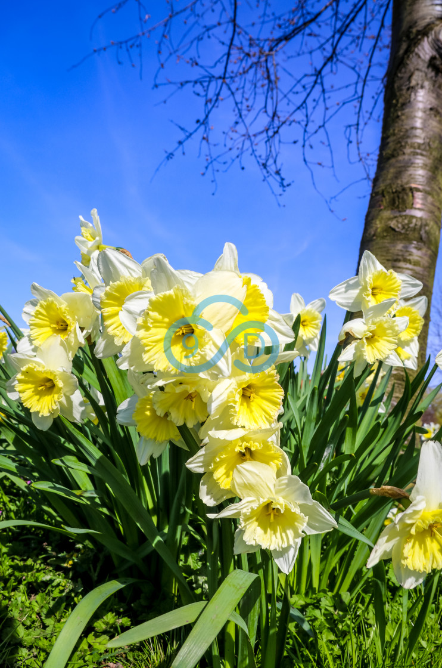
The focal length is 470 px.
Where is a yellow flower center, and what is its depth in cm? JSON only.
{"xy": [161, 327], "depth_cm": 32.0}
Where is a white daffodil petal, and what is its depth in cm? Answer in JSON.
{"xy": [217, 294], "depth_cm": 32.1}
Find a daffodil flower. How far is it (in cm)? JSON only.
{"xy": [273, 513], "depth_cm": 34.7}
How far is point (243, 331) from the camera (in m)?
0.32
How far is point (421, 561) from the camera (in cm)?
34.6
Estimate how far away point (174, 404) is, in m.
0.33
